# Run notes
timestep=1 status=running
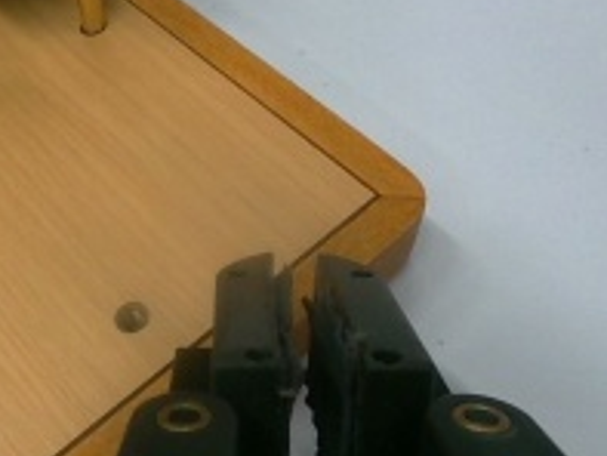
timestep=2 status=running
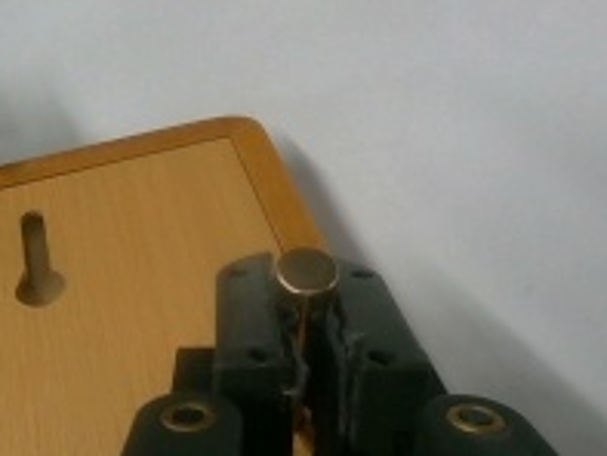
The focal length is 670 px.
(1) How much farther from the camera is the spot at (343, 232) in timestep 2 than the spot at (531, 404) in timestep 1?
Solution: 3.5cm
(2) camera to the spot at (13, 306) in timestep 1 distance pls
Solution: 11.2cm
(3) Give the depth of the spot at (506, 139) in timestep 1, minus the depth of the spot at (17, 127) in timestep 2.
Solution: -7.9cm
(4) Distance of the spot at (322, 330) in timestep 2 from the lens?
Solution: 8.4cm
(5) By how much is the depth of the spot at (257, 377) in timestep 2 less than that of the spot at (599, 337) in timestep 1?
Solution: 6.6cm
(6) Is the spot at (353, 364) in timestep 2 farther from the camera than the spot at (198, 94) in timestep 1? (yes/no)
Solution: No
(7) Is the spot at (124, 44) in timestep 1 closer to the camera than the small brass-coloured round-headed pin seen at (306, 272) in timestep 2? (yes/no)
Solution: No
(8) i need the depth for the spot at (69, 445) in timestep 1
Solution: 9.7cm
